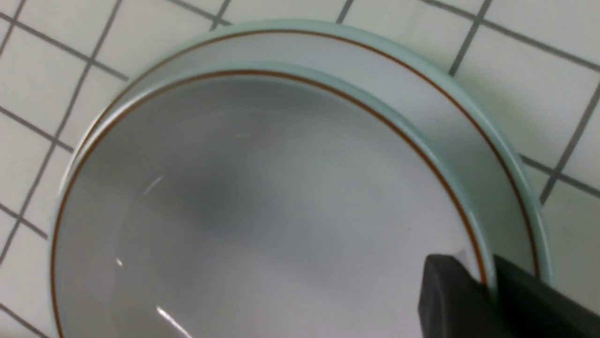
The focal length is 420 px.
the depth at the surface at (560, 194)?
Answer:
Roughly 14.9cm.
camera to the surface at (20, 265) distance pls
Answer:
Roughly 19.1cm.
Guess how far the surface at (53, 65) is from the lens.
Answer:
Roughly 19.3cm.
So how far away from us is the surface at (579, 112) in this picture?
Answer:
Roughly 14.9cm.
